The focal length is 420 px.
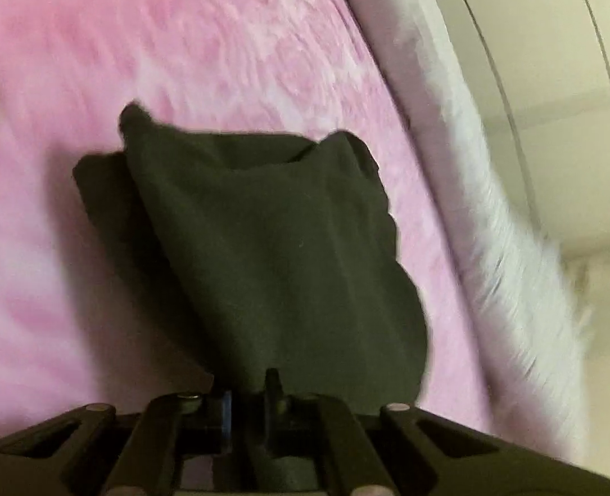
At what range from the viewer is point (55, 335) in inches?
4.80

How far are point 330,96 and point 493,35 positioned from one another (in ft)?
5.281

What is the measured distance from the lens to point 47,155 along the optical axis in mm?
132

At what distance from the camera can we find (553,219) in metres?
1.895

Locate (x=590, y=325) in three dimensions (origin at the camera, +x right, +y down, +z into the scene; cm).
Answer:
(131.5, 31.0, 157.0)

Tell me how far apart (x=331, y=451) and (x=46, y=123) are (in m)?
0.148

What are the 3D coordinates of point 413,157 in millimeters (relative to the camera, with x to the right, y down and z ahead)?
(179, -149, 663)

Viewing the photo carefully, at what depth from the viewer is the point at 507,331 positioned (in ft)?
2.627

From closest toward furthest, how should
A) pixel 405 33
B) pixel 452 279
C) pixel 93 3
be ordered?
pixel 93 3 < pixel 405 33 < pixel 452 279

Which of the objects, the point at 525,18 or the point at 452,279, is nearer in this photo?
the point at 452,279

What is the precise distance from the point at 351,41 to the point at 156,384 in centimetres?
51.9

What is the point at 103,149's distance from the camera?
0.157 m

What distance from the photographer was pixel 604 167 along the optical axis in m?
1.654

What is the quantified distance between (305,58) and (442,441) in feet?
1.235

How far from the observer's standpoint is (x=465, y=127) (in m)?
0.647

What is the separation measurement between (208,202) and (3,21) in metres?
0.117

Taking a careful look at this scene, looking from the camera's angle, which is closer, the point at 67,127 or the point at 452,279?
the point at 67,127

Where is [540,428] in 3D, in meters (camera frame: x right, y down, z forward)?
(0.632, 0.447, 0.900)

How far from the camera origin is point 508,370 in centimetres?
85.2

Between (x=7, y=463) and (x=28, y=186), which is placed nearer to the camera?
(x=7, y=463)

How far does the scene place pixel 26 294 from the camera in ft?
0.379

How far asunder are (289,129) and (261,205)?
159mm

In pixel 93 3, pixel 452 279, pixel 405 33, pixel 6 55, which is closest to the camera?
pixel 6 55
